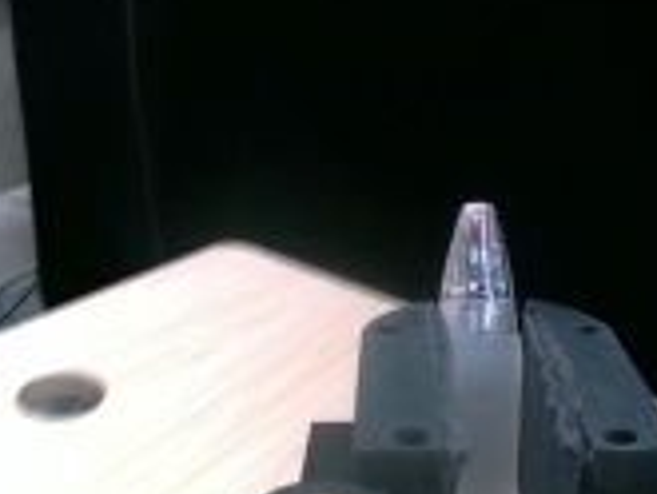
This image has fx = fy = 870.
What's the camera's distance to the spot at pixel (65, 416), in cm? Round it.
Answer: 50 cm
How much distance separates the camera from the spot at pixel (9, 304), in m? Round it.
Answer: 1.90 m
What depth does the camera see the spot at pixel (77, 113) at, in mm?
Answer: 1414 mm
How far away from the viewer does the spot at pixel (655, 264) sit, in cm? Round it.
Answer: 93 cm
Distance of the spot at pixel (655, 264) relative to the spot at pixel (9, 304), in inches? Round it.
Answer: 56 in
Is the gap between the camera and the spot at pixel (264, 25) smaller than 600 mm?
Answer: no
